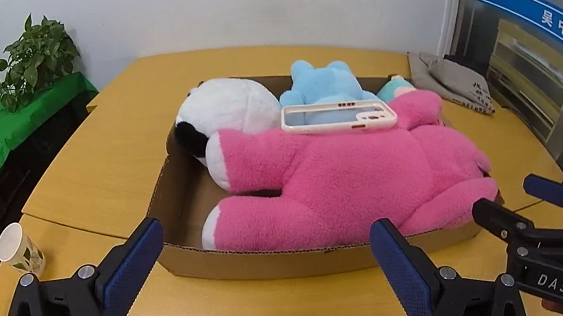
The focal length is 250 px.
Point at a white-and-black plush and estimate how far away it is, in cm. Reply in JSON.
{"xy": [238, 104], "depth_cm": 31.2}
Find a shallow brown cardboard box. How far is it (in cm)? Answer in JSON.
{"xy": [186, 193], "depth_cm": 34.5}
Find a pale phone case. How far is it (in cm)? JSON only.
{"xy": [368, 115], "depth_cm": 30.8}
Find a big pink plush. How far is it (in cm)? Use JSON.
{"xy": [417, 173], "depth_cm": 23.4}
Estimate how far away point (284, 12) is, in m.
0.825
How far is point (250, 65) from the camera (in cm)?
74.7
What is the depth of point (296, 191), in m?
0.254
